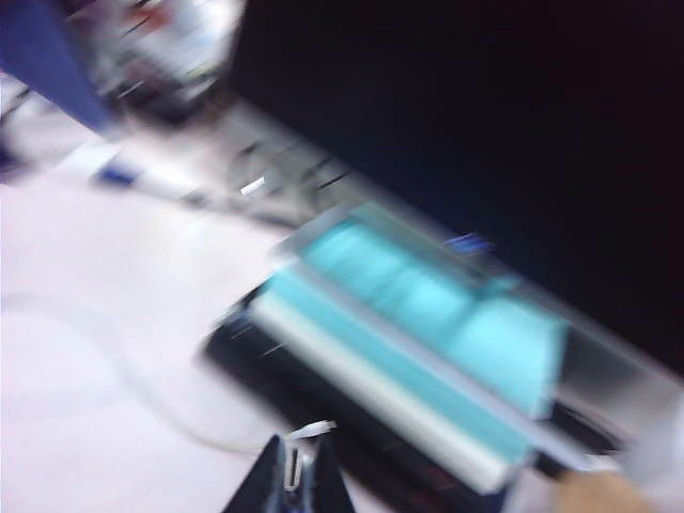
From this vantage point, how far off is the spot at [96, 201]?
55.2 centimetres

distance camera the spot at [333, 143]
41.0 centimetres

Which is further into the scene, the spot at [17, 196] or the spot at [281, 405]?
the spot at [17, 196]

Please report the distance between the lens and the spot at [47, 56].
21.5 centimetres

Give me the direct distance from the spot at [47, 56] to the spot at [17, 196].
36.9 centimetres

